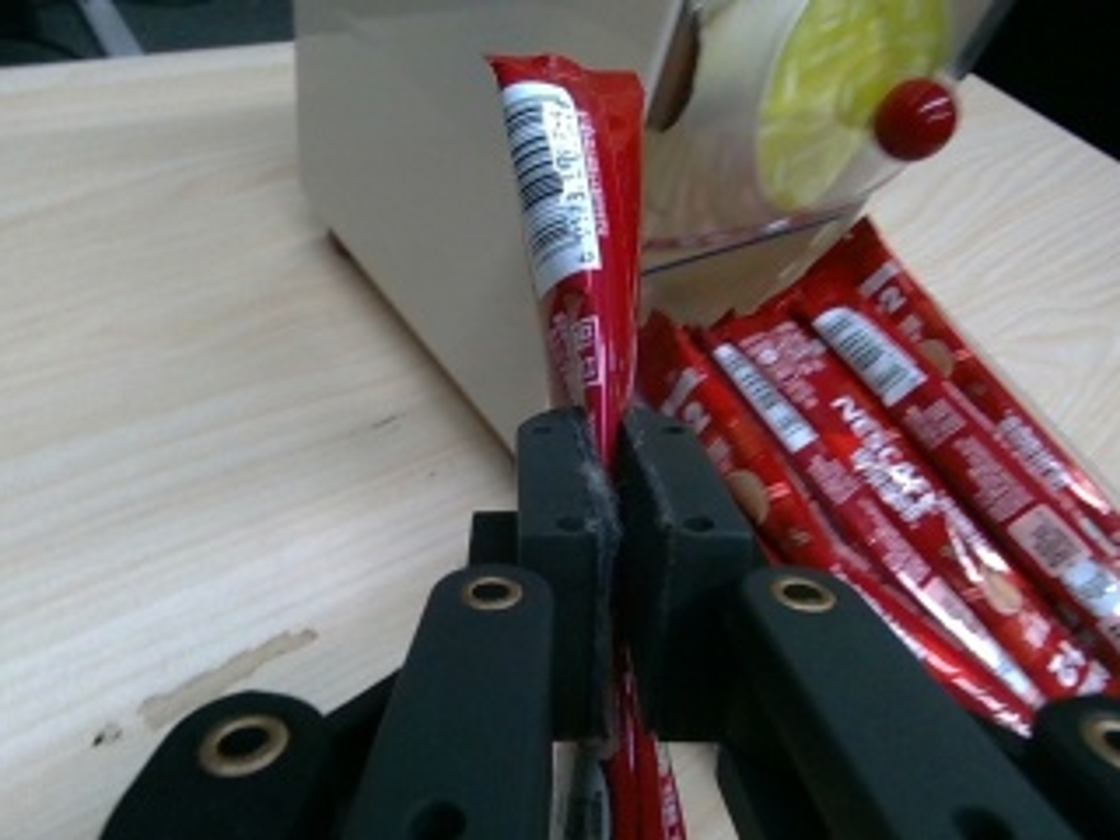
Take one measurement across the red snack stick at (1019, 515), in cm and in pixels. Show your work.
Physical size ≈ 1.8 cm
Edge pixels: (998, 538), (1047, 488)
Apparent size = √((1047 − 998)² + (538 − 488)²) = 70 px
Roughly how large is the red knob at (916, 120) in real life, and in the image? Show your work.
Physical size ≈ 1.6 cm
Edge pixels: (889, 93), (941, 145)
Apparent size = √((941 − 889)² + (145 − 93)²) = 74 px
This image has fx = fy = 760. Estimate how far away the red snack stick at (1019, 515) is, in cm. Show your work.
Depth = focal length × physical size / apparent size = 760 × 1.8 / 70 = 19.5 cm
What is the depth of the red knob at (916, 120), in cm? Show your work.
Depth = focal length × physical size / apparent size = 760 × 1.6 / 74 = 16.4 cm
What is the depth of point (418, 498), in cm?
24.0
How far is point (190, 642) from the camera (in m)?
0.20
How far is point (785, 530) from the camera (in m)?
0.17
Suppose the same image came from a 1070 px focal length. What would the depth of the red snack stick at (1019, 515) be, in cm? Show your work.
Depth = focal length × physical size / apparent size = 1070 × 1.8 / 70 = 27.5 cm
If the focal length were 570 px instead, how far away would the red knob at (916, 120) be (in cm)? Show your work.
Depth = focal length × physical size / apparent size = 570 × 1.6 / 74 = 12.3 cm
